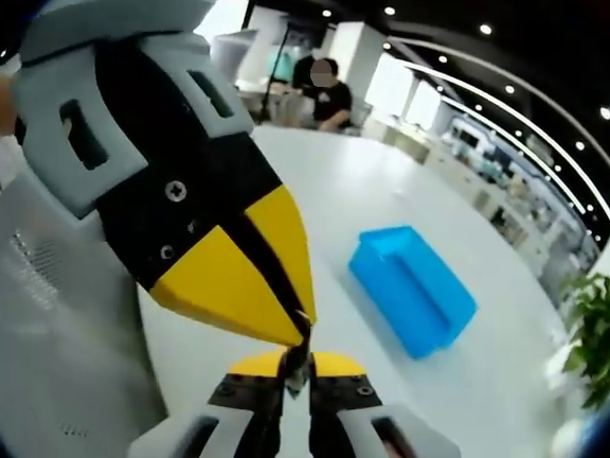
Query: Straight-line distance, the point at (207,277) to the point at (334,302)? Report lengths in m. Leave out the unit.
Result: 0.217
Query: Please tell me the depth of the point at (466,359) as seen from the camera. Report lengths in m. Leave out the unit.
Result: 0.218
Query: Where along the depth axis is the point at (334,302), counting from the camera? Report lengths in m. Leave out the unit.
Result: 0.246
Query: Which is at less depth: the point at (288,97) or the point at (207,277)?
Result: point at (207,277)
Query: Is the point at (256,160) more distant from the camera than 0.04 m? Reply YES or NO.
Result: YES.
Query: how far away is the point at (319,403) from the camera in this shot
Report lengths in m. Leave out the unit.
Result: 0.059
